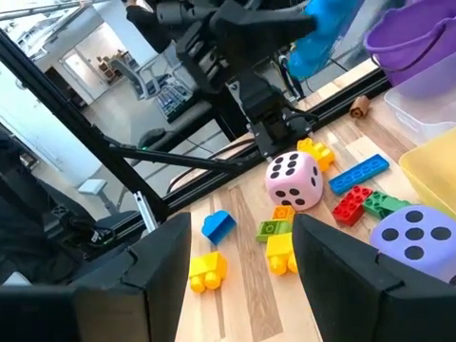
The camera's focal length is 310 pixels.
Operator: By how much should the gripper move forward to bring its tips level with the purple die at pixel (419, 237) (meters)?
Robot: The purple die at pixel (419, 237) is 0.180 meters ahead.
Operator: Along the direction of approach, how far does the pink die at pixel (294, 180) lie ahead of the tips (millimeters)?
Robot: Still 376 millimeters.
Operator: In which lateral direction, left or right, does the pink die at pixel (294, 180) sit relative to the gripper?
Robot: Pretty sure it's right.
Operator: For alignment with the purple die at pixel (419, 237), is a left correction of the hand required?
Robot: no
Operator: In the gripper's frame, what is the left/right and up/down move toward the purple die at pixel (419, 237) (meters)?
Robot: In the tool frame, pointing the fingers straight at the purple die at pixel (419, 237) calls for a shift of 0.201 meters to the right and 0.119 meters down.
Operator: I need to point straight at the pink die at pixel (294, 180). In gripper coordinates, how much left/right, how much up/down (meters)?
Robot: In the gripper's frame, pointing the fingers straight at the pink die at pixel (294, 180) calls for a shift of 0.120 meters to the right and 0.135 meters down.
